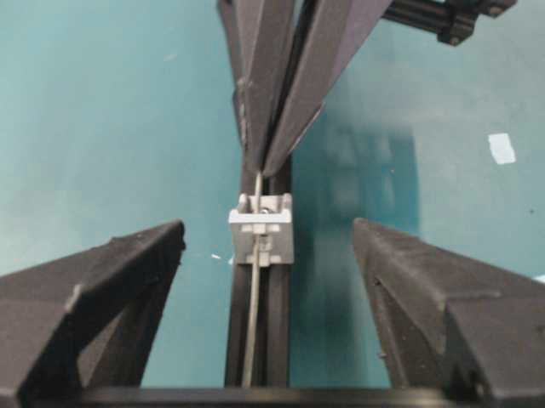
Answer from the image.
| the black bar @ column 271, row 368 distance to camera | 17 centimeters |
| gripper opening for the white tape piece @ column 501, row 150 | 1 centimeter |
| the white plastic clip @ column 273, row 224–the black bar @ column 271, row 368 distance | 4 centimeters |
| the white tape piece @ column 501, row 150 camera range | 26 centimeters |
